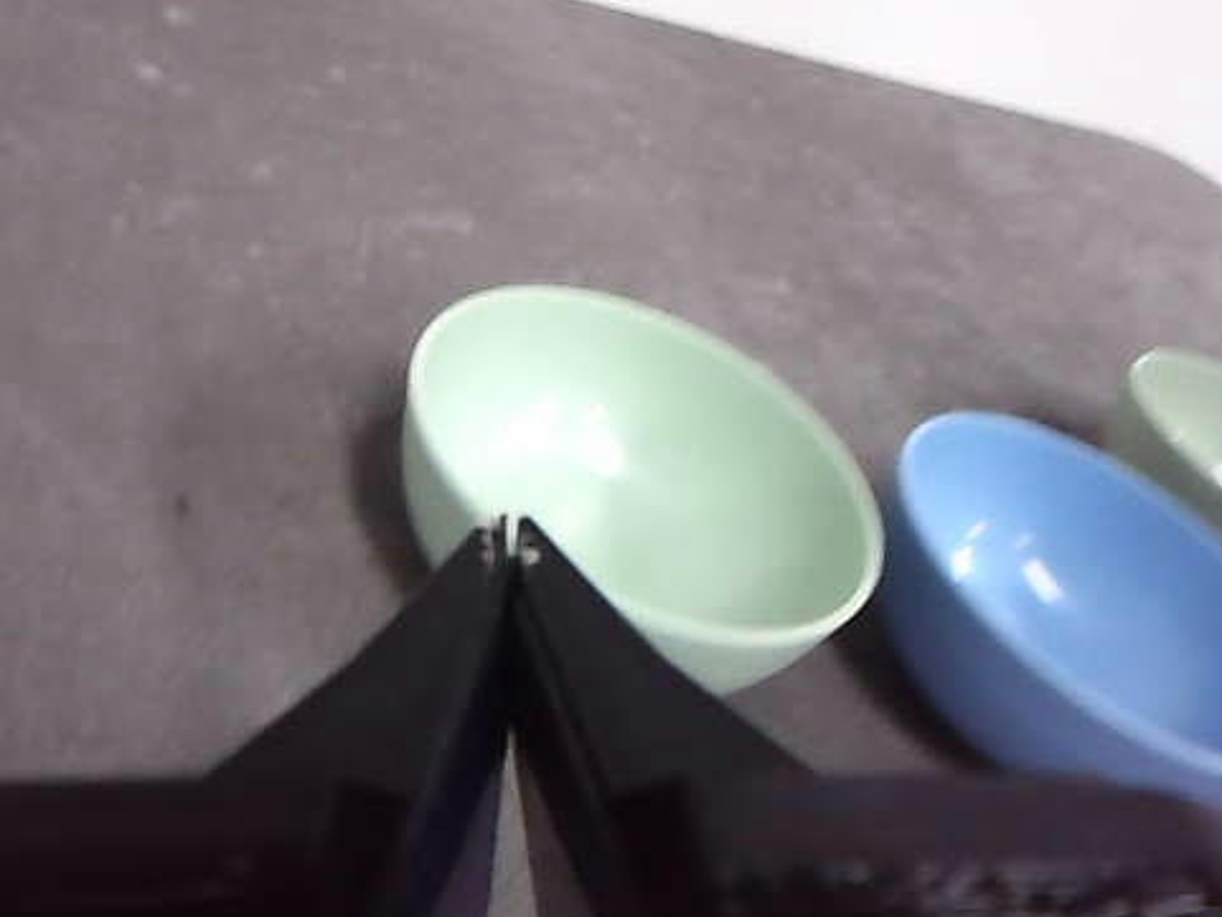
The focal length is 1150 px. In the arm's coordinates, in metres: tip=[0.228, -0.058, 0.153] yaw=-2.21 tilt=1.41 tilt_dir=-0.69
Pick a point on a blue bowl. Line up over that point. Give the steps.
Blue bowl: pixel (1073, 615)
Where the gripper would land: below the picture
Error right in the picture: about 0.250 m
Error up in the picture: about 0.206 m
Picture right, in the arm's axes = (cos(yaw), sin(yaw)) = (cos(-2.21), sin(-2.21)) = (-0.597, -0.803)
Picture up, in the arm's axes = (-sin(yaw), cos(yaw)) = (0.803, -0.597)
Move = error right * picture right + error up * picture up = 0.250 * (-0.597, -0.803) + 0.206 * (0.803, -0.597) = (0.016, -0.324) m
New position = tip + move = (0.228, -0.058) + (0.016, -0.324) = (0.244, -0.382) m
Distance to move = sqrt(0.016^2 + (-0.324)^2) = 0.324 m
Lined up before the move (within 0.02 m)? 0.324 >= 0.02, so no
